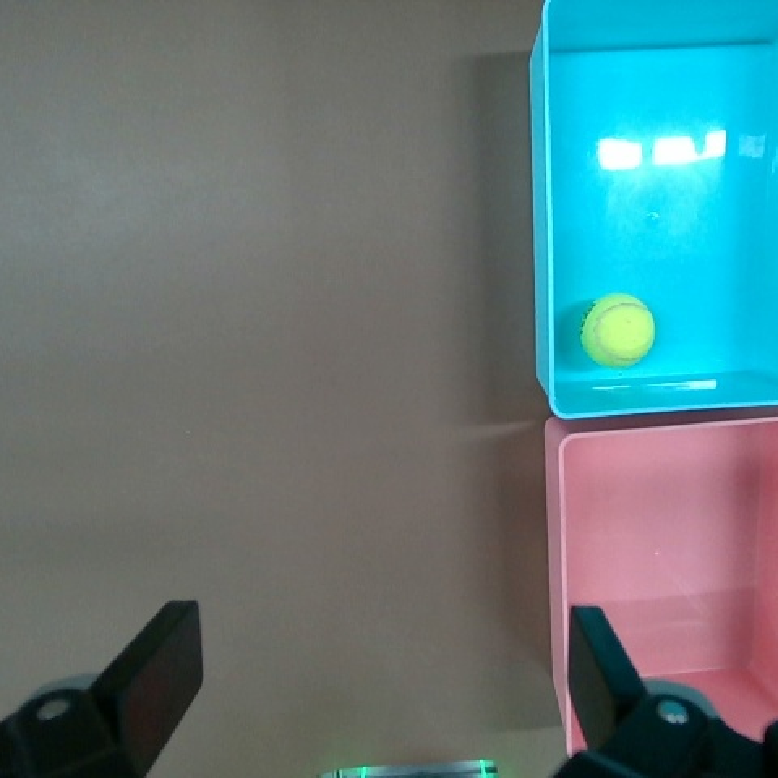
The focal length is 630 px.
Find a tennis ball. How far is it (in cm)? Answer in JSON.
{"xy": [616, 333], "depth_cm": 54.3}
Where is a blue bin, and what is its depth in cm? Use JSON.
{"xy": [696, 120], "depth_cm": 56.9}
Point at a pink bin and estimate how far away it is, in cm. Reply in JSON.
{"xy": [692, 530], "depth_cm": 64.8}
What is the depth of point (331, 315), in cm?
59.0
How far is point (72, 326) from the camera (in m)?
0.583
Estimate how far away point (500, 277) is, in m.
0.589
